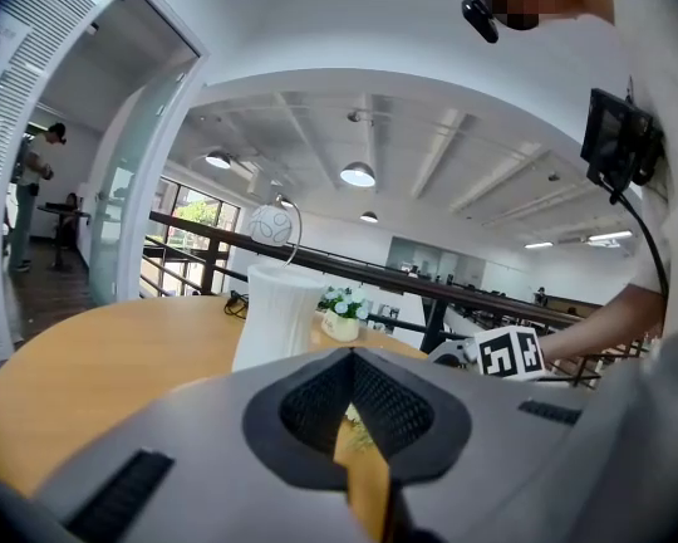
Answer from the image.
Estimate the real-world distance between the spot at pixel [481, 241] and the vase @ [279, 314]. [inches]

263.5 inches.

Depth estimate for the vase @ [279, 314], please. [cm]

16.2 centimeters.

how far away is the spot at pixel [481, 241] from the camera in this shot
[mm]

5015 millimeters.

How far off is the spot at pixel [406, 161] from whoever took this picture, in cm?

367.6 centimeters.

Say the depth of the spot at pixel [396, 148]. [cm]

331.3 centimeters.

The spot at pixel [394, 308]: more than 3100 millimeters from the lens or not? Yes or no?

Yes.

